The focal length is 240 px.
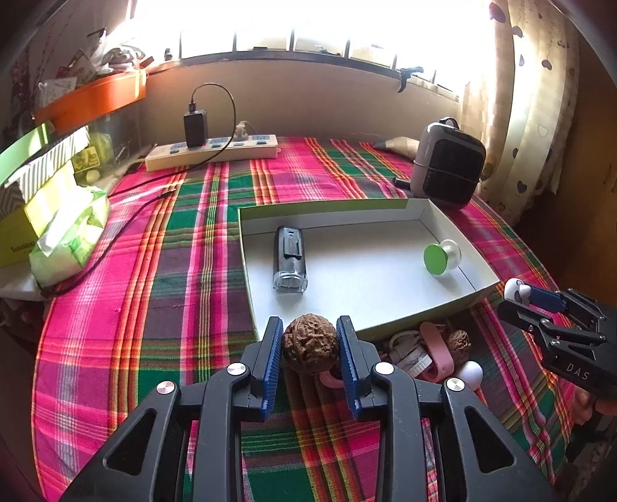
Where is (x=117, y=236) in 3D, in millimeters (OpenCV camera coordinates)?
(-232, -32, 220)

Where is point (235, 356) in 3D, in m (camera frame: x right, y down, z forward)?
(-0.052, 0.067, 0.157)

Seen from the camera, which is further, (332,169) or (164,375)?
(332,169)

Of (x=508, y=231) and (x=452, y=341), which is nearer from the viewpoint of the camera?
(x=452, y=341)

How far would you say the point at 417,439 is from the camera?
0.04 metres

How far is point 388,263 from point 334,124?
0.48 metres

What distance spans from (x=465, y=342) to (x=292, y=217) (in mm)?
201

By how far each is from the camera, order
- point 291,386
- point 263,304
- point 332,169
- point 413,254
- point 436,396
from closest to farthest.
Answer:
point 436,396
point 291,386
point 263,304
point 413,254
point 332,169

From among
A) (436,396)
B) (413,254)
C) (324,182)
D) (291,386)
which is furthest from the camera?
(324,182)

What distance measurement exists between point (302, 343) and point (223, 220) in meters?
0.20

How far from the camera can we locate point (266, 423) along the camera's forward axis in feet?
0.41

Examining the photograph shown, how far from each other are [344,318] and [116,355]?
0.18 meters

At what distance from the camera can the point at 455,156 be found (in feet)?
0.92

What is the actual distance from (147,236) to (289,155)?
29.5 centimetres

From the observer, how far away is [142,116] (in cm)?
39.8

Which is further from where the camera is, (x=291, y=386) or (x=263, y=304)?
(x=263, y=304)

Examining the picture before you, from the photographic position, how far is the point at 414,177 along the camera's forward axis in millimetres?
329

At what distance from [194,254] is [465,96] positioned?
696 millimetres

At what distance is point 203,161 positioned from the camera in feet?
1.16

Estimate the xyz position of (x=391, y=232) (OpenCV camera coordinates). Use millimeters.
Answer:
(101, -37, 272)

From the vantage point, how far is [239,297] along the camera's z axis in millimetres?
191

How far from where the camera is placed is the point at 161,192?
29.4cm

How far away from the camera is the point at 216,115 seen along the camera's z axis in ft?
1.54
